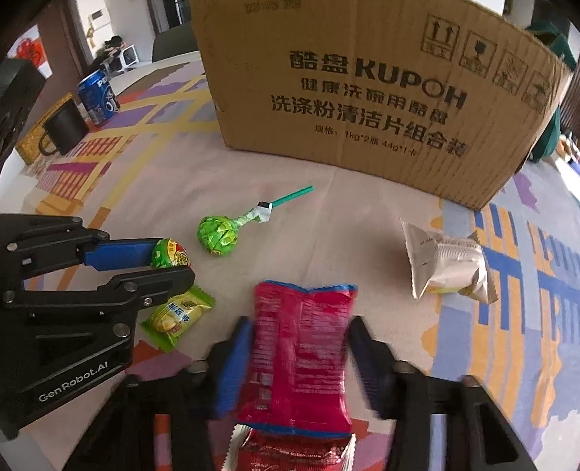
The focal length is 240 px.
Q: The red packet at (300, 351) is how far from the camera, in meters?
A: 0.101 meters
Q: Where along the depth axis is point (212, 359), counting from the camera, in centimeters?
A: 7.6 centimeters
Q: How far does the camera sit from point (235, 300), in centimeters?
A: 13.1 centimeters
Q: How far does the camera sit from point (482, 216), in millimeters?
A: 153 millimeters
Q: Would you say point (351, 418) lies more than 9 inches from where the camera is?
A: nope
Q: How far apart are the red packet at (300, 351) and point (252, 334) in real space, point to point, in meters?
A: 0.024 meters
